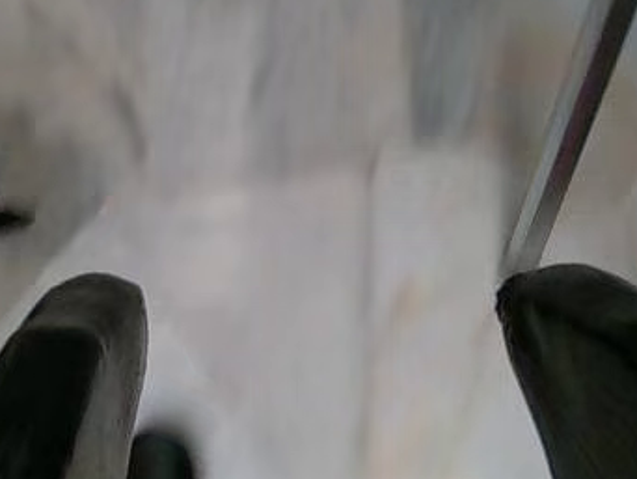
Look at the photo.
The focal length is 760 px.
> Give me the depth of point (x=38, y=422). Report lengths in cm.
6 cm, roughly.
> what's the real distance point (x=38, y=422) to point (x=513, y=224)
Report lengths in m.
0.68 m or so.
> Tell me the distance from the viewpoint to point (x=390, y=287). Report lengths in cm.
About 69 cm from the camera.
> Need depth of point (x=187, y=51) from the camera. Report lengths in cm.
That's 68 cm.
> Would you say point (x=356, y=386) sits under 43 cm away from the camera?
no
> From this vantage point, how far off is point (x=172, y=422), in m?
Somewhere near 0.66 m.
